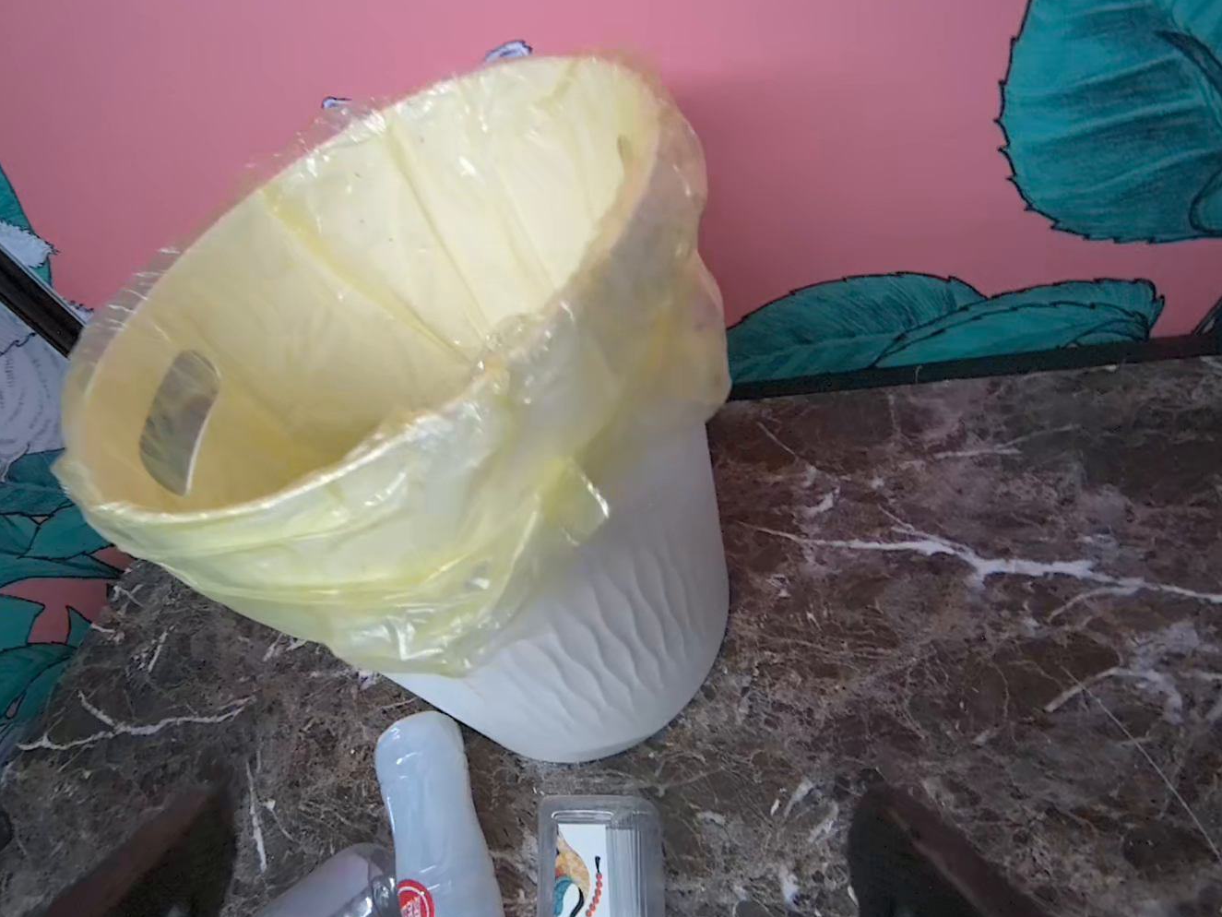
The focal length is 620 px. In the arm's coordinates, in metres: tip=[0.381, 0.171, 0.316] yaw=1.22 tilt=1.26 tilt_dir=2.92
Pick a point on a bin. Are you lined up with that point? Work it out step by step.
Bin: pixel (579, 642)
Spot straight below the gripper: below the picture
Gap right in the picture ≈ -0.037 m
Gap up in the picture ≈ 0.110 m
Picture right, in the arm's axes = (cos(yaw), sin(yaw)) = (cos(1.22), sin(1.22)) = (0.344, 0.939)
Picture up, in the arm's axes = (-sin(yaw), cos(yaw)) = (-0.939, 0.344)
Move = gap right * picture right + gap up * picture up = -0.037 * (0.344, 0.939) + 0.110 * (-0.939, 0.344) = (-0.116, 0.003) m
Target = tip + move = (0.381, 0.171) + (-0.116, 0.003) = (0.265, 0.174) m
Distance to move = sqrt((-0.116)^2 + 0.003^2) = 0.116 m
Lined up (within 0.02 m)? 0.116 >= 0.02, so no
